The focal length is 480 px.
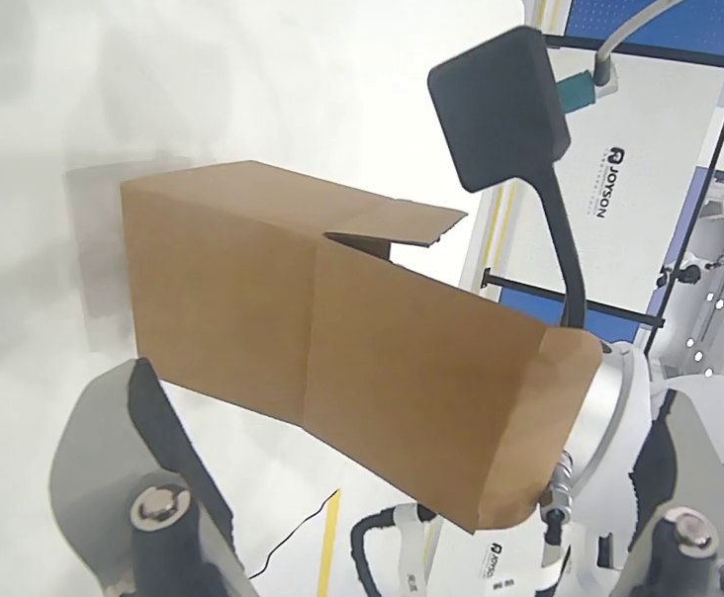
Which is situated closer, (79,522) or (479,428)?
(79,522)

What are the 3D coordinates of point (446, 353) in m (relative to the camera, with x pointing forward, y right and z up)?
(0.139, 0.025, -0.016)

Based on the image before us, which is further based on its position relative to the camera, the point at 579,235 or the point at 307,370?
the point at 579,235

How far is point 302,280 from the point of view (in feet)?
0.550

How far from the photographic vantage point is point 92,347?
0.235m

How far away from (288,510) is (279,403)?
315 mm

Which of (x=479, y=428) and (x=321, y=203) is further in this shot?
(x=321, y=203)

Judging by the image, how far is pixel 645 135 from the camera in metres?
2.612

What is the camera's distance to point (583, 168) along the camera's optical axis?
281.5 cm

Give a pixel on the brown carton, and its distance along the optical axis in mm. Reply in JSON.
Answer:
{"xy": [298, 306], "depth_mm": 171}

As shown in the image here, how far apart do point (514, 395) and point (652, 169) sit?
10.003 feet

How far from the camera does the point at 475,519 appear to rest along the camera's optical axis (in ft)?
0.467

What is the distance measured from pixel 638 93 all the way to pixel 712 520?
3.177 meters

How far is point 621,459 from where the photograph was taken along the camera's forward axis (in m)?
0.152

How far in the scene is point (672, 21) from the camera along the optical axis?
8.202 ft

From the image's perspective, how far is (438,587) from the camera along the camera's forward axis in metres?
3.662

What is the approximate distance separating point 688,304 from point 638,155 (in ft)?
15.145

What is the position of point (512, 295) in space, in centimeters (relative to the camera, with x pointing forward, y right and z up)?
(314.0, 101.3, 3.1)
